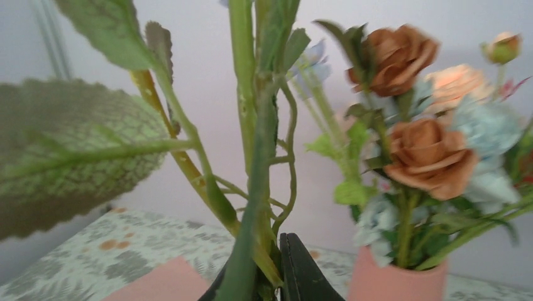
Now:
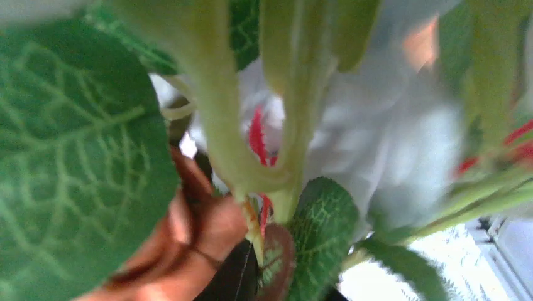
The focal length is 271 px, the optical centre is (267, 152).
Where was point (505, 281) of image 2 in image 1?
out of view
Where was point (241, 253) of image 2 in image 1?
on the gripper
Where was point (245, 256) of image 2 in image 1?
on the gripper
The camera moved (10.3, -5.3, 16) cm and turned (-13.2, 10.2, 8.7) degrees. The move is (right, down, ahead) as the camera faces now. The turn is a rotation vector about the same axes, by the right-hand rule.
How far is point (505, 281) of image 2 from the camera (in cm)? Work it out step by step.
Match in image 1: out of view, so can't triangulate
Depth ≈ 42.1 cm
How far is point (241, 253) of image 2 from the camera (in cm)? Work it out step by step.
Match in image 1: it moves with the camera, so can't triangulate
Depth ≈ 7.6 cm
